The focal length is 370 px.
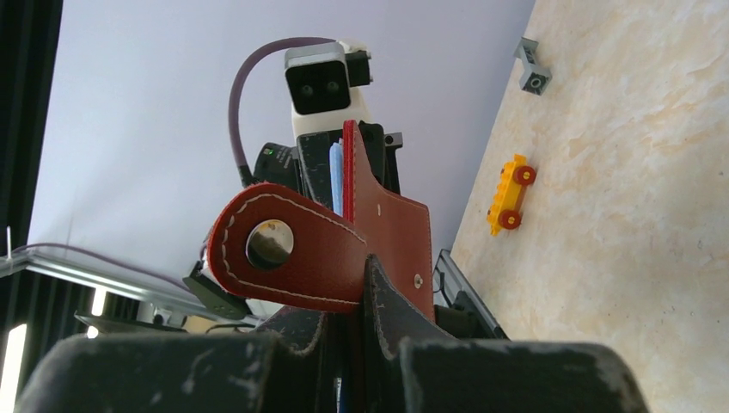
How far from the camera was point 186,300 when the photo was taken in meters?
0.867

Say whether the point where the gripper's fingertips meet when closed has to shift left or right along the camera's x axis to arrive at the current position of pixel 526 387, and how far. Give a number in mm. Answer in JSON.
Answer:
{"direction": "right", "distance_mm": 17}

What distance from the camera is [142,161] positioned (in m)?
0.815

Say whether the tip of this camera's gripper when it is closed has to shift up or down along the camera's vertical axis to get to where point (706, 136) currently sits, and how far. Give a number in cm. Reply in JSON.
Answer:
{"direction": "up", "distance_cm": 7.3}

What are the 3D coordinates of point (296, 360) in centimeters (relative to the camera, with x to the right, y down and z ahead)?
(-0.8, 1.7, 4.1)

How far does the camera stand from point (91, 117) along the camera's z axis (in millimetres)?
797

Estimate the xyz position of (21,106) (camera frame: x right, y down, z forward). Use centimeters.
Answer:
(-176.5, -52.9, 189.2)

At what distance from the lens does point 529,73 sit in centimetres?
54.7

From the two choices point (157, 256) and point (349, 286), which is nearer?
point (349, 286)

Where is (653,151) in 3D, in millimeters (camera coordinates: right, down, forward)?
(243, -49, 309)

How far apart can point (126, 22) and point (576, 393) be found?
0.976m

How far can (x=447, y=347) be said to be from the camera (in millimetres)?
33

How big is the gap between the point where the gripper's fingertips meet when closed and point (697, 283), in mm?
243

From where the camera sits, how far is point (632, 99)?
354mm

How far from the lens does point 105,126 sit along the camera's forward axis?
0.801 m

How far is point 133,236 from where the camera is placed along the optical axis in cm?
84.9

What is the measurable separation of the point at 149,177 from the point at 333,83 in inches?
28.60

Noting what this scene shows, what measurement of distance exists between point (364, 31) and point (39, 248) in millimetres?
891

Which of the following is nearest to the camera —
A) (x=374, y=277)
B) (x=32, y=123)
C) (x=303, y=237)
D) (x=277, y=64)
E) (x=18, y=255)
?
(x=303, y=237)

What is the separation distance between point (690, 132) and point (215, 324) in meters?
0.903

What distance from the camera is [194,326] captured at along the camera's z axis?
0.870 m

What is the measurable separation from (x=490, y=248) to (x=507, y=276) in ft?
0.290

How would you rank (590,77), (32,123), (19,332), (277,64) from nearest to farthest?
(590,77) → (277,64) → (32,123) → (19,332)

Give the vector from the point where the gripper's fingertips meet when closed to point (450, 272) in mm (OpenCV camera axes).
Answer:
(173, 103, 581)

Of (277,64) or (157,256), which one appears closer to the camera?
(277,64)

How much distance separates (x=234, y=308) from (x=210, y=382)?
545 mm
